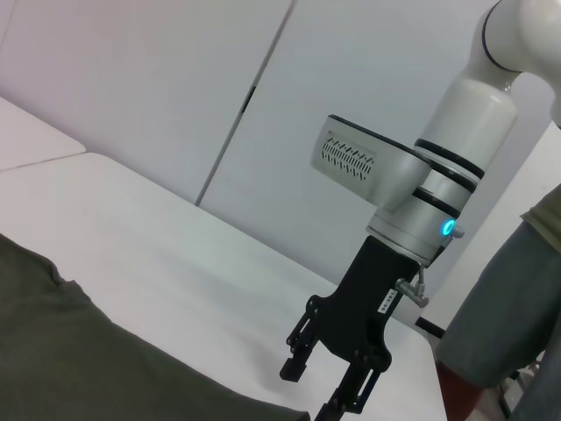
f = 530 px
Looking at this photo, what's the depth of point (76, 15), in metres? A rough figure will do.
0.76 m.
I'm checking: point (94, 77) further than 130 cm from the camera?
No.
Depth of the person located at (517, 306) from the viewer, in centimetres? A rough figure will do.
97 cm.
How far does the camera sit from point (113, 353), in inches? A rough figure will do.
16 in.
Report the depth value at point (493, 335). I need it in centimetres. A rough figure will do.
102 cm.
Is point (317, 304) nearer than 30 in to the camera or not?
Yes.
